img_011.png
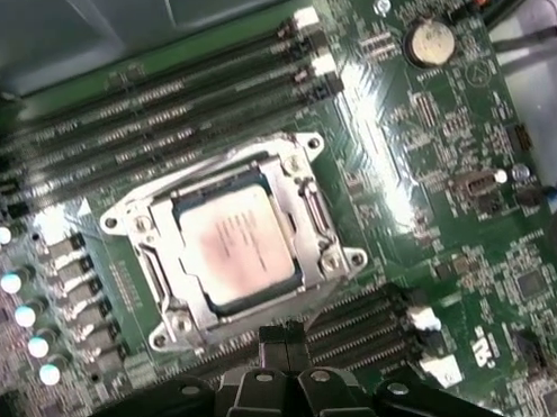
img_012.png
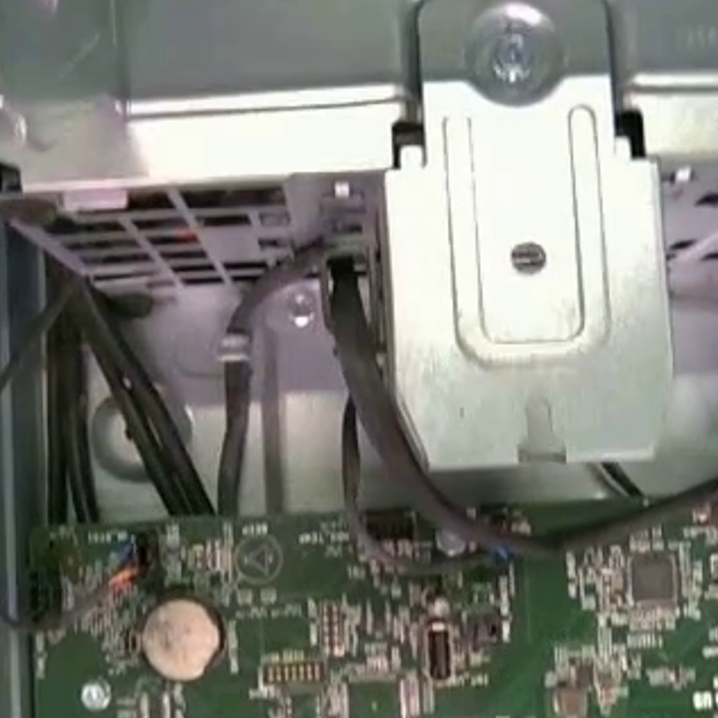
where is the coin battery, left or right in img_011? Right
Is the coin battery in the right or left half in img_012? Left
